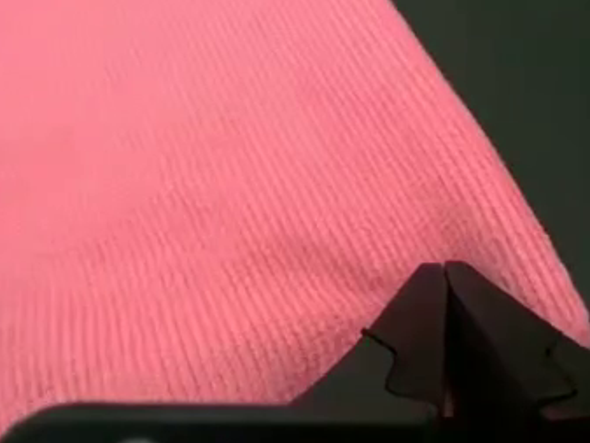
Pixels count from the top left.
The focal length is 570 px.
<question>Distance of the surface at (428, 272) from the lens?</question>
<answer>Around 98 mm.</answer>
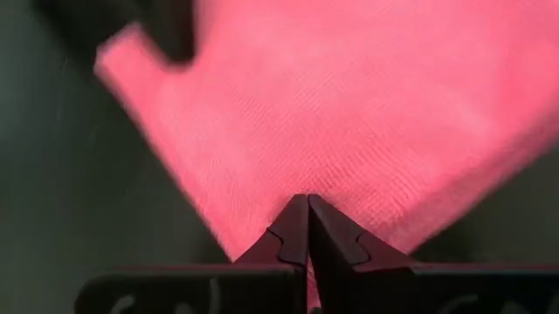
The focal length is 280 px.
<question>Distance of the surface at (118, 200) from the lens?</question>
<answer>Around 122 mm.</answer>
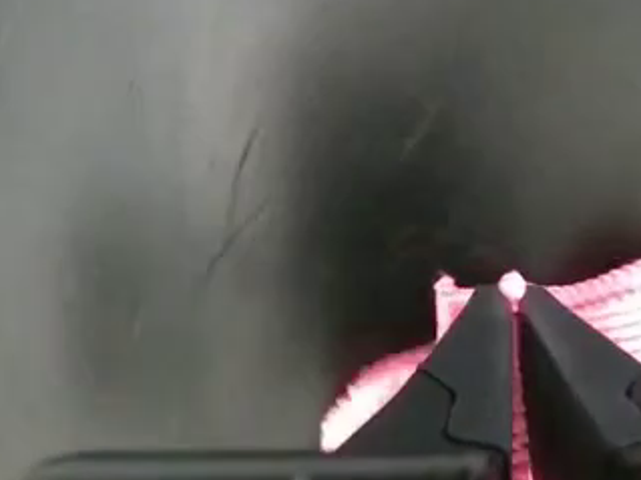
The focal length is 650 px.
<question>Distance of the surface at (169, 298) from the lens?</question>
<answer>Around 117 mm.</answer>
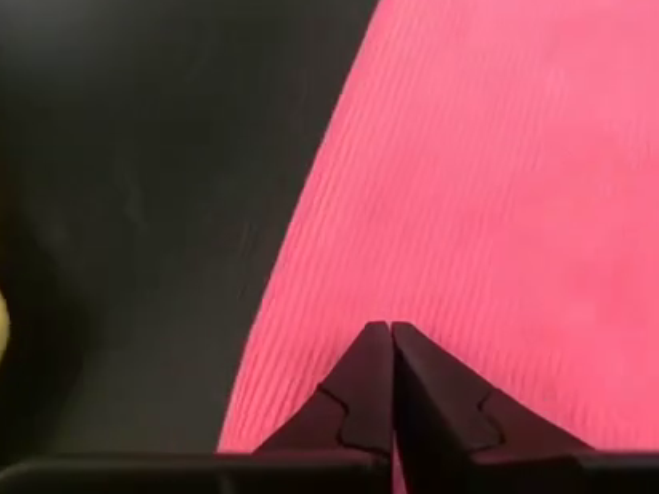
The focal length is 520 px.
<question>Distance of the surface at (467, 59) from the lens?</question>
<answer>Around 140 mm.</answer>
